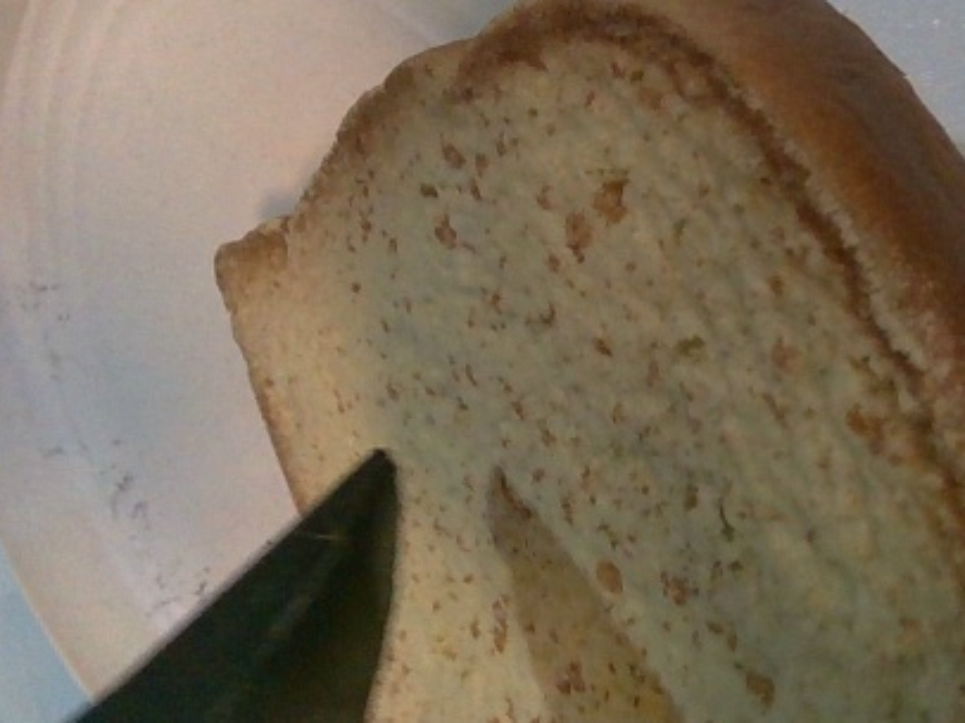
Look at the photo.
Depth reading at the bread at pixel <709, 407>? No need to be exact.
77 mm
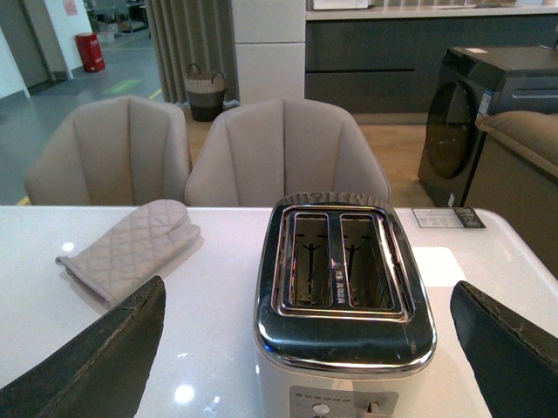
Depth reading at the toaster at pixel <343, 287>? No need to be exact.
316 mm
